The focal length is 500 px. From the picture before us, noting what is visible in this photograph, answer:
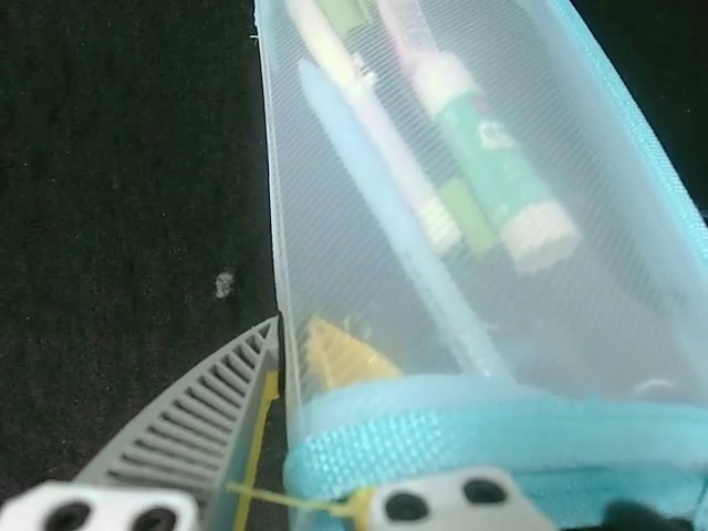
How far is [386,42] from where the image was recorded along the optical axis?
0.631ft

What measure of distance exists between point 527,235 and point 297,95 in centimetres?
9.7

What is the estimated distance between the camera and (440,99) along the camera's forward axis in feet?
0.614

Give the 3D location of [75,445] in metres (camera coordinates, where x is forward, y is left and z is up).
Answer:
(0.246, 0.137, -0.087)

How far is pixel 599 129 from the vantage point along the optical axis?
191 mm

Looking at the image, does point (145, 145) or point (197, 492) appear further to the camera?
point (145, 145)

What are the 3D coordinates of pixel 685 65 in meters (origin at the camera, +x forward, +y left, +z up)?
(0.229, -0.152, 0.094)

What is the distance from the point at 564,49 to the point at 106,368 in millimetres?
248

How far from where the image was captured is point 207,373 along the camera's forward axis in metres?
0.087

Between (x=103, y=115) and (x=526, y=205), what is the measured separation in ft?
0.654

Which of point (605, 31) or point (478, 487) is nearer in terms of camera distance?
point (478, 487)

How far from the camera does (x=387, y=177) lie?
178 millimetres

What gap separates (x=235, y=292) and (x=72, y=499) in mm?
184

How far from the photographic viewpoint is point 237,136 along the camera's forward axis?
24.0 centimetres

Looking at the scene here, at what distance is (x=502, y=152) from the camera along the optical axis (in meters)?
0.186

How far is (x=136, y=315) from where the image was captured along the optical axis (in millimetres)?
244

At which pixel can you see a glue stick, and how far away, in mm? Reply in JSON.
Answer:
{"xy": [498, 177], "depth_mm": 183}
